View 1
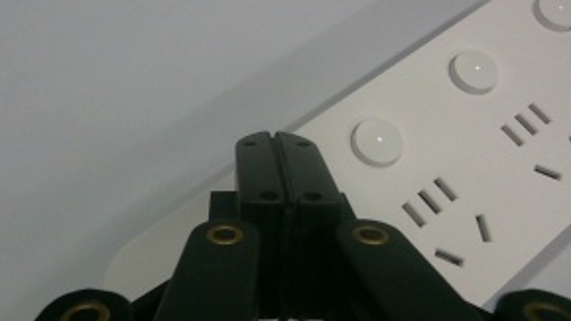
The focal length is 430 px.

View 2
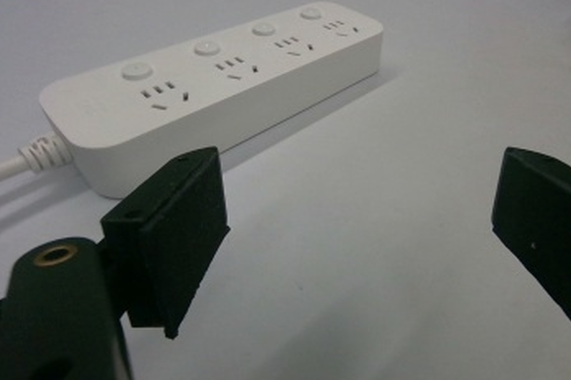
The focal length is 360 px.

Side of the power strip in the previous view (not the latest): right.
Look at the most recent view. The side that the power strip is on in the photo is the left.
